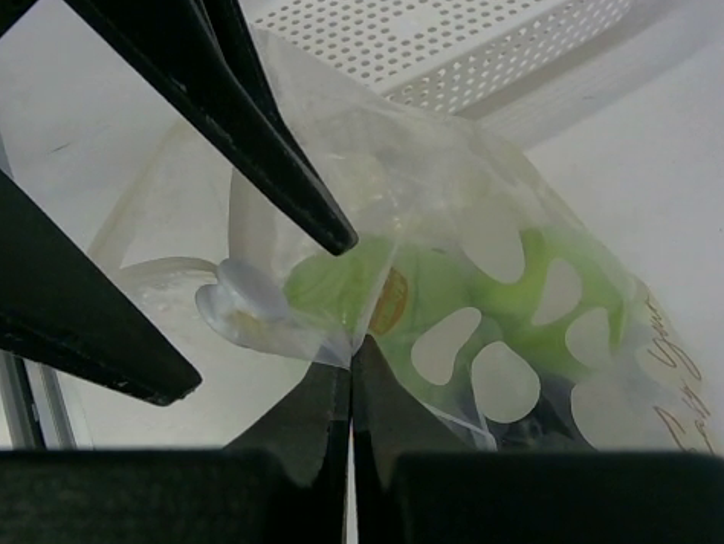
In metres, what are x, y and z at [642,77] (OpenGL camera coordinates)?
(0.197, 0.137, -0.419)

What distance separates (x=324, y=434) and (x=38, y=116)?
1.613ft

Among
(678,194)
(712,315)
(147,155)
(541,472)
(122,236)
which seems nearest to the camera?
(541,472)

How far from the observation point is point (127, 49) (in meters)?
0.079

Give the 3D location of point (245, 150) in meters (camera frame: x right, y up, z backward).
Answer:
(-0.018, 0.019, -0.094)

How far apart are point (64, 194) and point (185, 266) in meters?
0.122

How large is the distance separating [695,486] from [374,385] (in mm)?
75

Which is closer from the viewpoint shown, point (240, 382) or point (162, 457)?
point (162, 457)

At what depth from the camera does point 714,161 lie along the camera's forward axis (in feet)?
1.254

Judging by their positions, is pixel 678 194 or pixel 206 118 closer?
pixel 206 118

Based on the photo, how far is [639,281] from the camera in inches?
13.71

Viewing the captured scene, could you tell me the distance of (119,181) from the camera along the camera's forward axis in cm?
43.6

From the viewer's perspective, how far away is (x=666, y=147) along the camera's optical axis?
0.391 meters

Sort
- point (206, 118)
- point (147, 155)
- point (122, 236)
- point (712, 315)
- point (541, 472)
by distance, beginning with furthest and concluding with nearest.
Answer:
point (147, 155) → point (122, 236) → point (712, 315) → point (206, 118) → point (541, 472)

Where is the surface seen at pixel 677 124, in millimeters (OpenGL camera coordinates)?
(211, 99, -398)

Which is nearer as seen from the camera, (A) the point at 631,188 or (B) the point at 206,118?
(B) the point at 206,118

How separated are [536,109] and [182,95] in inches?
14.79

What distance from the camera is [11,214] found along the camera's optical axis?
111 millimetres

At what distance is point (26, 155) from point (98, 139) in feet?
0.192

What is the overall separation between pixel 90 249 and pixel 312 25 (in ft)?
0.802

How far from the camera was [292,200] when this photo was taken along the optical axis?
0.338 ft

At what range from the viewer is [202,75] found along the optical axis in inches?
3.34

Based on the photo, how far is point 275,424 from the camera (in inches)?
3.50
